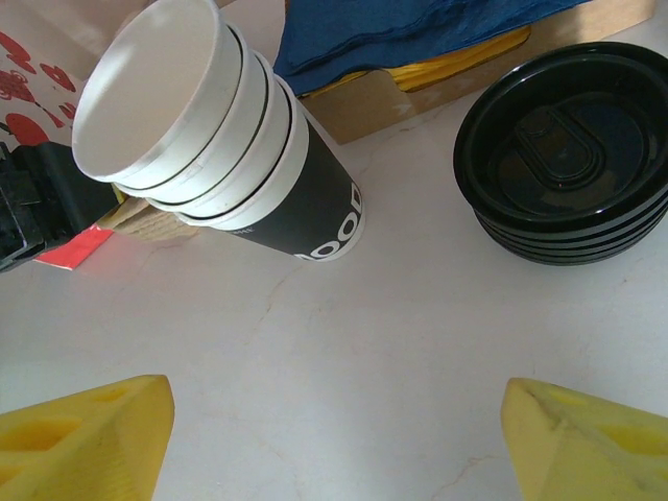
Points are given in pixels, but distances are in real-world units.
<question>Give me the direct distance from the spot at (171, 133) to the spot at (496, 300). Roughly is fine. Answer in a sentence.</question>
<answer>It's about 181 mm.</answer>
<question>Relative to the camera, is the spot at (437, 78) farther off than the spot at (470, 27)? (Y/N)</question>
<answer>Y</answer>
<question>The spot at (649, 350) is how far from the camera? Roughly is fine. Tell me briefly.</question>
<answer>186 mm, roughly.</answer>
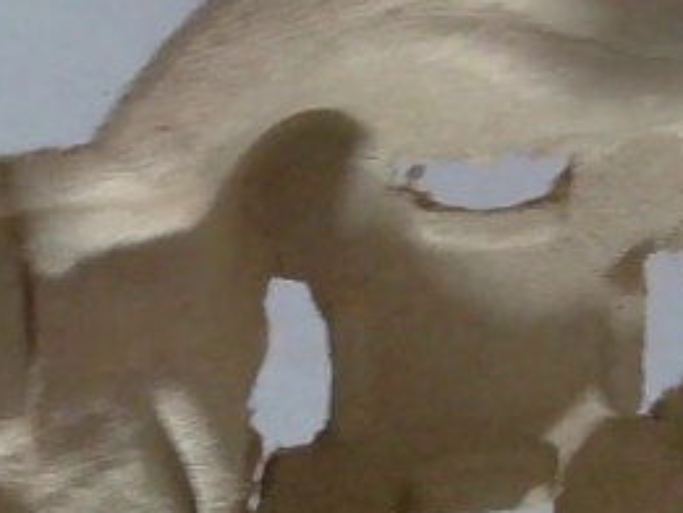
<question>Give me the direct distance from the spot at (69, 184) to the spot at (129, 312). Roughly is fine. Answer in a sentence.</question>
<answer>It's about 12 mm.</answer>
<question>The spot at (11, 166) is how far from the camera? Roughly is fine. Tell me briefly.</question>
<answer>77 mm, roughly.</answer>
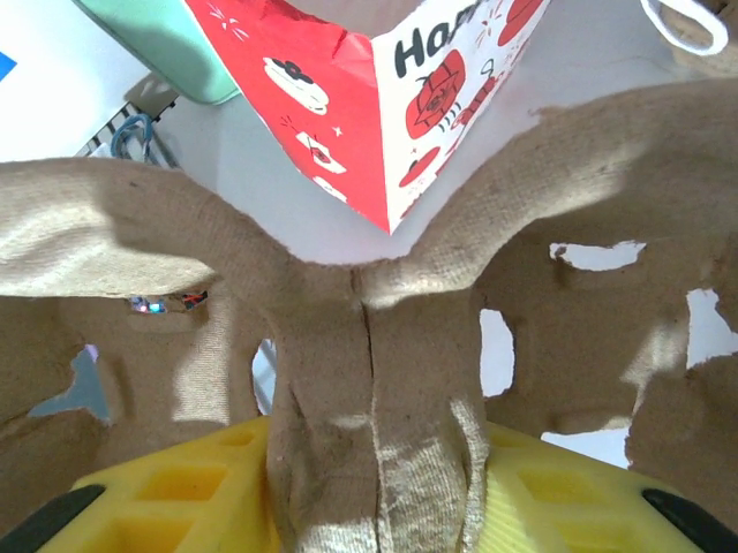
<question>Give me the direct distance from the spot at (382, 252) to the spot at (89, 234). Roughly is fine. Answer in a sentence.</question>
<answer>It's about 369 mm.</answer>
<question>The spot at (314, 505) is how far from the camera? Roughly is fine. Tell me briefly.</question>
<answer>66 mm, roughly.</answer>
